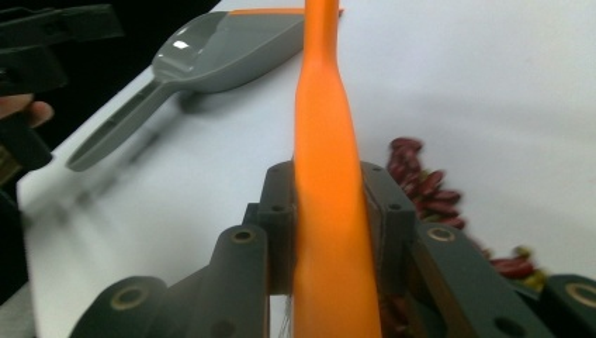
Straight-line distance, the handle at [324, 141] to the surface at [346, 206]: 2.1 cm.
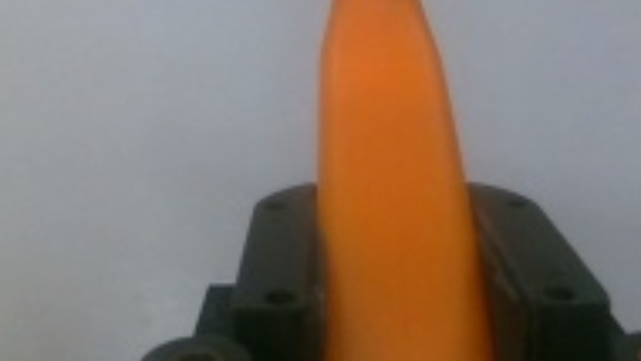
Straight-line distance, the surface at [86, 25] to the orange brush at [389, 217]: 20.7 cm.
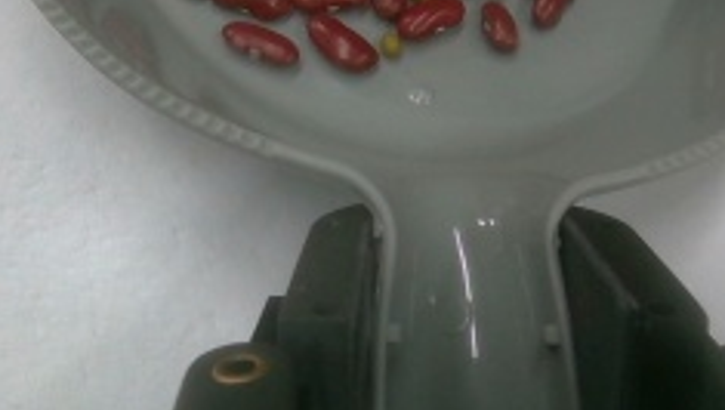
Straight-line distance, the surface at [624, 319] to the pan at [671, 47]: 9.9 cm.
